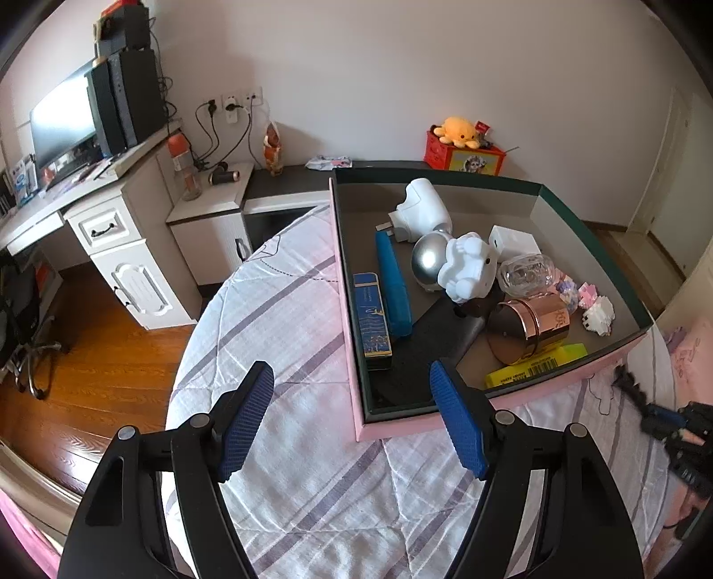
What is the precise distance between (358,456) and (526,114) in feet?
5.447

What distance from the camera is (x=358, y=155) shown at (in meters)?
1.153

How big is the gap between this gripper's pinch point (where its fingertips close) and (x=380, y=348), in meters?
0.036

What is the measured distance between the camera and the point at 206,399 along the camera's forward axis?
0.158m

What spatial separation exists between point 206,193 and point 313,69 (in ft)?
2.137

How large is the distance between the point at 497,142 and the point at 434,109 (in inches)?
16.74

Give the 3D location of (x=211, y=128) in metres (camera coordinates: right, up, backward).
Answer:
(-0.582, 0.694, -0.899)

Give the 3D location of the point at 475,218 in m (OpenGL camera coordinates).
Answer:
(0.152, 0.091, -0.301)

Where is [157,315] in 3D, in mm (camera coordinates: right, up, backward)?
(-799, -92, -940)

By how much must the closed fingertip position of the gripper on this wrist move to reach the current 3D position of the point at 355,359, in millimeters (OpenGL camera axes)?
(3, 1, -6)

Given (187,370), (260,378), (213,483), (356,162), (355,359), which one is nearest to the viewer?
(213,483)

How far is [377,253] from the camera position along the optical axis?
9.09 inches

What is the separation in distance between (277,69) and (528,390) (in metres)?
1.210

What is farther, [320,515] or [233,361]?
[233,361]

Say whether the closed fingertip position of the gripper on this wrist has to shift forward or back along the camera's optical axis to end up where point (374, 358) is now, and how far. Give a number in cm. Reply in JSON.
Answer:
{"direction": "forward", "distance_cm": 2.7}

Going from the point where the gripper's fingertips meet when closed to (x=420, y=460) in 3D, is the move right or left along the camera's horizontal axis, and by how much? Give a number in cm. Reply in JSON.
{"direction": "right", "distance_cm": 4.2}

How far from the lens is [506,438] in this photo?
0.198 ft

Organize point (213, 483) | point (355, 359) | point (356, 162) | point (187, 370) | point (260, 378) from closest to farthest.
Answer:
1. point (213, 483)
2. point (260, 378)
3. point (355, 359)
4. point (187, 370)
5. point (356, 162)

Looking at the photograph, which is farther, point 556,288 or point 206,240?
point 206,240

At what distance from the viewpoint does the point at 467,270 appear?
173mm

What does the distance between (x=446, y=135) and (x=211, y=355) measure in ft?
3.842

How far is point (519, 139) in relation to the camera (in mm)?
1131

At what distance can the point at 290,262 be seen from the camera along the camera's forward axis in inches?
9.70

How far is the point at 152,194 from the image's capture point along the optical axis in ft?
2.317

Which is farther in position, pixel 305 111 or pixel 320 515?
pixel 305 111

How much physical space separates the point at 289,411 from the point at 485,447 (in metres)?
0.127

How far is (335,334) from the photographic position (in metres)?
0.197
